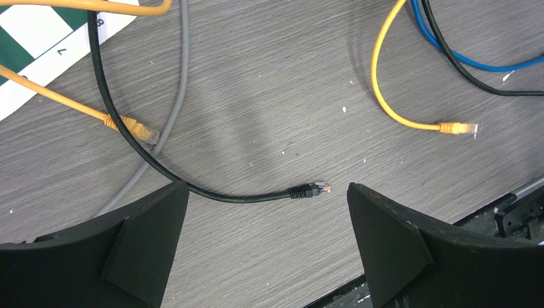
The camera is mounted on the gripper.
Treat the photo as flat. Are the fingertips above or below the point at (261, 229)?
above
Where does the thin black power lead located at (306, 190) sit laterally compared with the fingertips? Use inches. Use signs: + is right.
1.5
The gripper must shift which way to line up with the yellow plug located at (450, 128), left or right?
right
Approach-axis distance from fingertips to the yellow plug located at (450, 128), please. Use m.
0.148
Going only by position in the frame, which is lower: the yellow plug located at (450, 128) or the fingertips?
the fingertips
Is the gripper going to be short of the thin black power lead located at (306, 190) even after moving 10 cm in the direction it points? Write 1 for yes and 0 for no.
0
